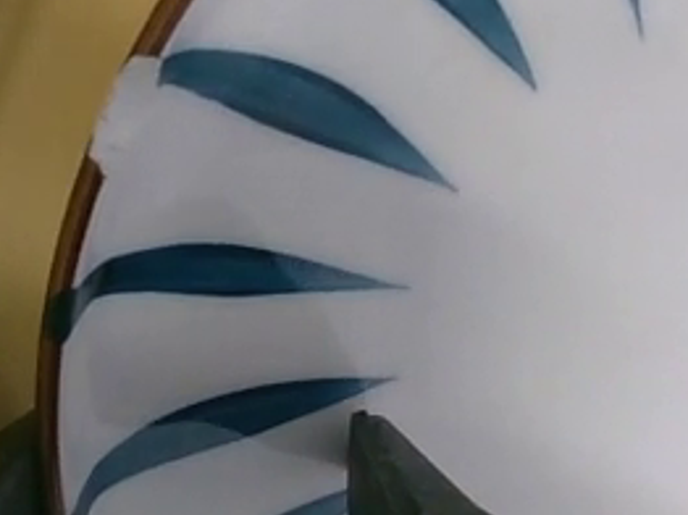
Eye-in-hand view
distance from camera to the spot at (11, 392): 12.3 cm
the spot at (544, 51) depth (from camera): 12.9 cm
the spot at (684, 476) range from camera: 16.7 cm
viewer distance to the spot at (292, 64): 11.5 cm
